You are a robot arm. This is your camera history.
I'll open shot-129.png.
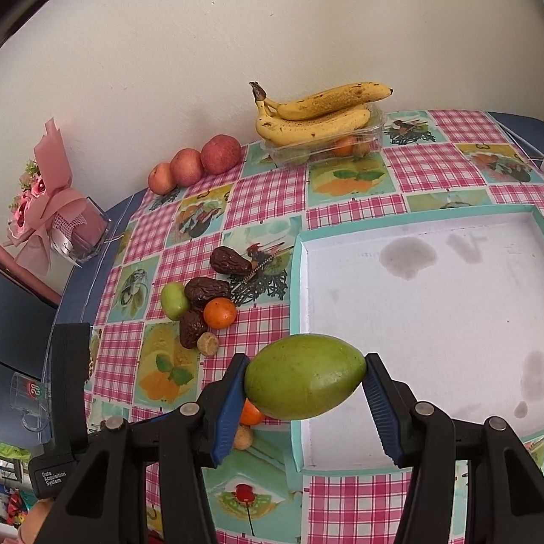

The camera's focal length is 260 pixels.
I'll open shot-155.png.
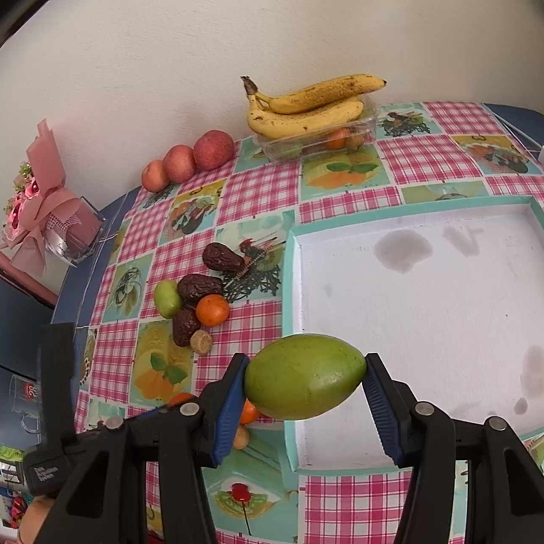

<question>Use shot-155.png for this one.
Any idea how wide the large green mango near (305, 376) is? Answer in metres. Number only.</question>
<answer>0.050</answer>
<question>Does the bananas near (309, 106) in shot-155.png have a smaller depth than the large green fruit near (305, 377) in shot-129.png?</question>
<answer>no</answer>
